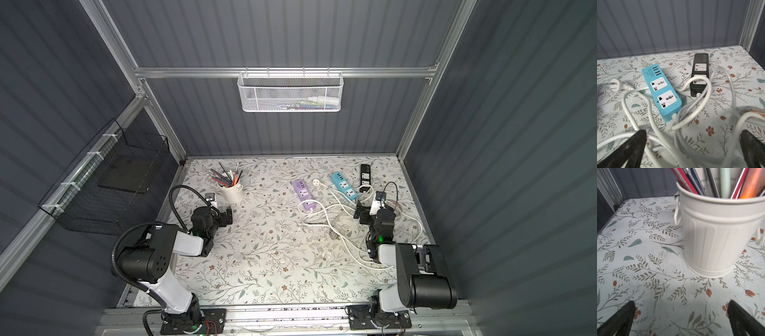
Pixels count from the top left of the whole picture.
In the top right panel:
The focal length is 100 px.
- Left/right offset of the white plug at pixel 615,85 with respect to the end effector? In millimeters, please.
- Left 210 millimeters
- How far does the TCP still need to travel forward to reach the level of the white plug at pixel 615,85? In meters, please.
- 0.160 meters
